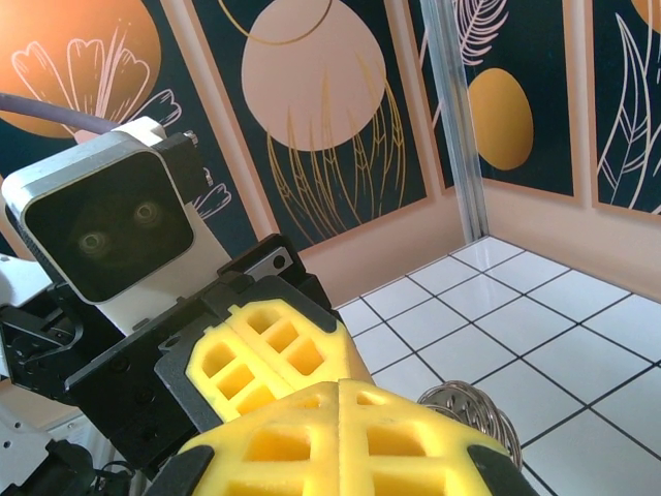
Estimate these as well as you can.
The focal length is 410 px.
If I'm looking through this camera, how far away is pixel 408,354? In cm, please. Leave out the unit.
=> 59.6
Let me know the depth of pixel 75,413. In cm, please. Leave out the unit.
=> 70.4
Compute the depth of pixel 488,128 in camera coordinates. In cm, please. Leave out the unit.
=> 74.3
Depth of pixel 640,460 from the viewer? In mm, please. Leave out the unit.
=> 376
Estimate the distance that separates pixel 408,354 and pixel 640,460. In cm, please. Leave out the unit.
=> 28.4
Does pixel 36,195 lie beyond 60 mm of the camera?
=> Yep
